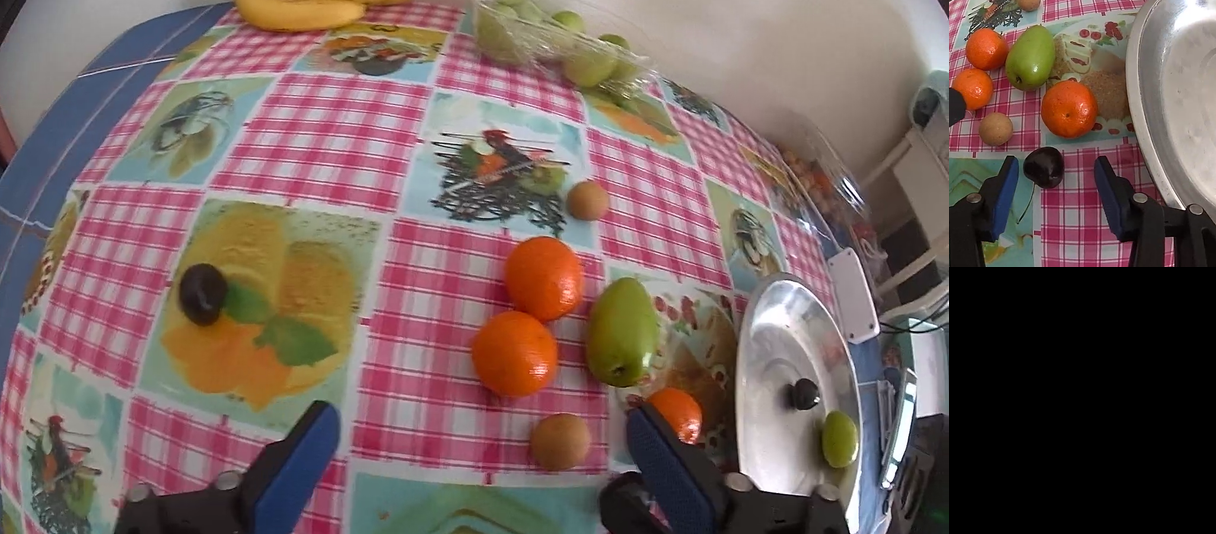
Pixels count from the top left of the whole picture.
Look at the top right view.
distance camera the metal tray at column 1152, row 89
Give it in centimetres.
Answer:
11.9 cm.
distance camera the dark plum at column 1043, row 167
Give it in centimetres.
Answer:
12.0 cm.
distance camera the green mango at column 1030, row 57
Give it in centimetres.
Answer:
13.6 cm.
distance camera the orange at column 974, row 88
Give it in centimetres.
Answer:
14.9 cm.
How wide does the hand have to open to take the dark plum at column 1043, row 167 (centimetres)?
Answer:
2.7 cm.
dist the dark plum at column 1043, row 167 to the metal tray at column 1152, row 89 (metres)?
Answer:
0.088 m.
